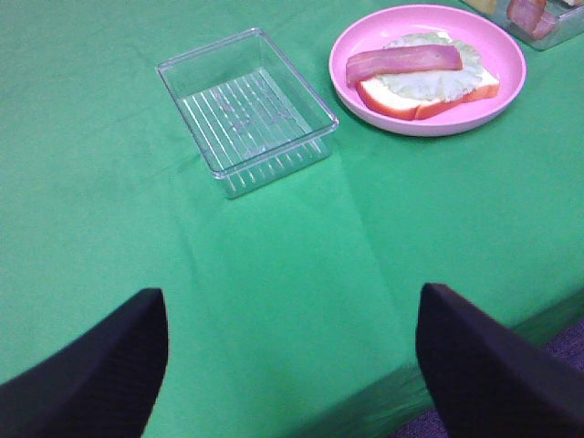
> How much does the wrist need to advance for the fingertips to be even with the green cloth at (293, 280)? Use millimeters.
Approx. 240 mm.
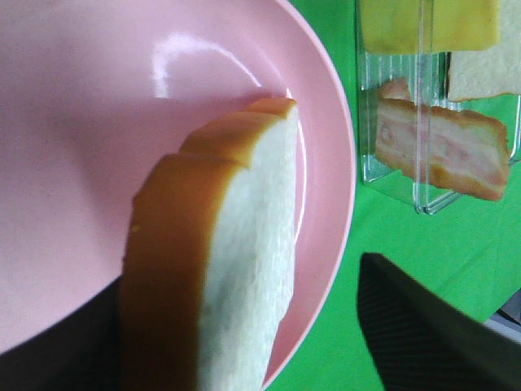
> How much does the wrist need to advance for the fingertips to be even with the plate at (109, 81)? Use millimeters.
Approx. 53 mm.
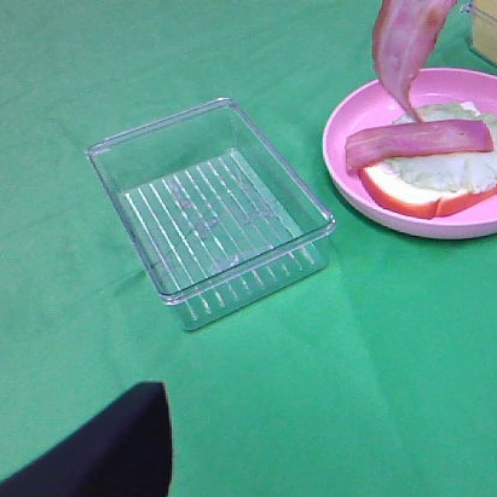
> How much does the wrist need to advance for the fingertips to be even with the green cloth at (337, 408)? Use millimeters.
Approx. 227 mm.
